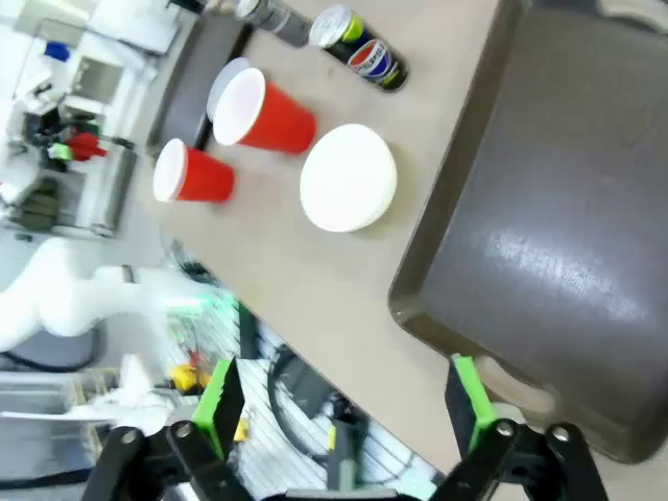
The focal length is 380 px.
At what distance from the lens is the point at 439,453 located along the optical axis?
1.068 feet

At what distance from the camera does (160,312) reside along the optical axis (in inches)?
32.82

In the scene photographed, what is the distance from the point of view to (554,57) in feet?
0.916

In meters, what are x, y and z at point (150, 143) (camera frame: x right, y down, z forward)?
(-0.453, -0.285, 0.828)

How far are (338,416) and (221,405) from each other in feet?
1.581

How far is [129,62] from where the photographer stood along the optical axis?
9.765ft

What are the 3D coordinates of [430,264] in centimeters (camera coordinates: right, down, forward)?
(9.1, 0.5, 35.5)

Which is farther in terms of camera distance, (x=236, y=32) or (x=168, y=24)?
(x=168, y=24)

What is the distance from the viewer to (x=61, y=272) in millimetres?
651

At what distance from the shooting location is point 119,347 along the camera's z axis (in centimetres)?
318.2

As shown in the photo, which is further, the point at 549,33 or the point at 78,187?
the point at 78,187

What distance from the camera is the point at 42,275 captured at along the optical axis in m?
0.627

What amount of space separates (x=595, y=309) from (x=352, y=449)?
42.1 cm

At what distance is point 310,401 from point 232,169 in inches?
16.35

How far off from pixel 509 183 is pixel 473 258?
0.076 metres

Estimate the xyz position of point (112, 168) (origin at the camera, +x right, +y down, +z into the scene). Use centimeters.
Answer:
(-241.4, -98.4, 353.9)

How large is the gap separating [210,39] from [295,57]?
0.361 meters

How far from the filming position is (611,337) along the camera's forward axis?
240 mm

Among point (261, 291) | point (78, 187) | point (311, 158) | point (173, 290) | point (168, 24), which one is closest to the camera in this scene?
point (311, 158)

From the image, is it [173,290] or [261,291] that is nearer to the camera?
[261,291]

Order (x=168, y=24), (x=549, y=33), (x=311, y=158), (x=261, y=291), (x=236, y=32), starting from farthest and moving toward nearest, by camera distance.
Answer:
(x=168, y=24) → (x=236, y=32) → (x=261, y=291) → (x=311, y=158) → (x=549, y=33)

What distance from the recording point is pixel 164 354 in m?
1.041

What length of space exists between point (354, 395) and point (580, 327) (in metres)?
0.248
